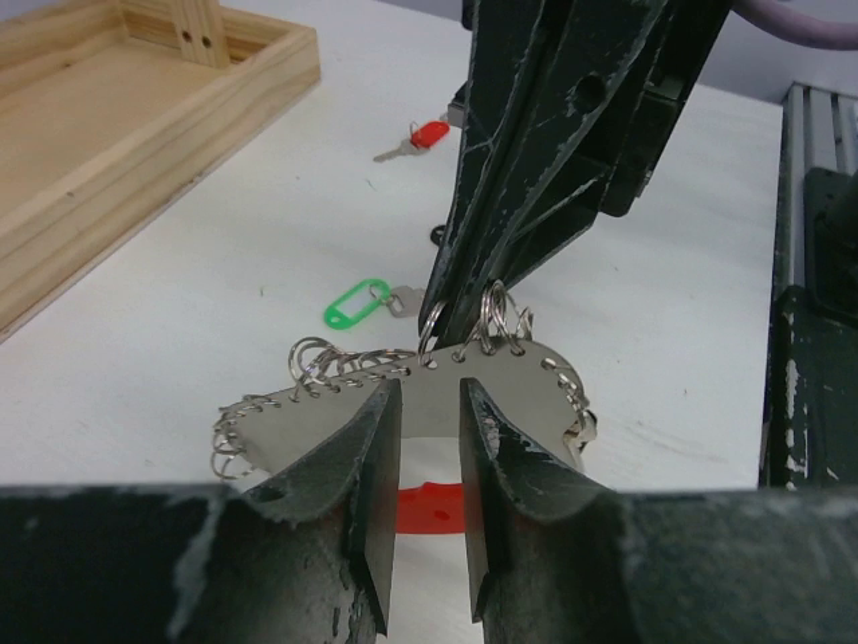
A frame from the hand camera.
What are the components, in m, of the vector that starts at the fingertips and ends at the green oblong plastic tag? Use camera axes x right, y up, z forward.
-0.058, 0.019, 0.171
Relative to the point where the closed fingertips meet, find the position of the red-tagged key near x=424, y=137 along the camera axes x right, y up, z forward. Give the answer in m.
-0.009, 0.181, 0.312
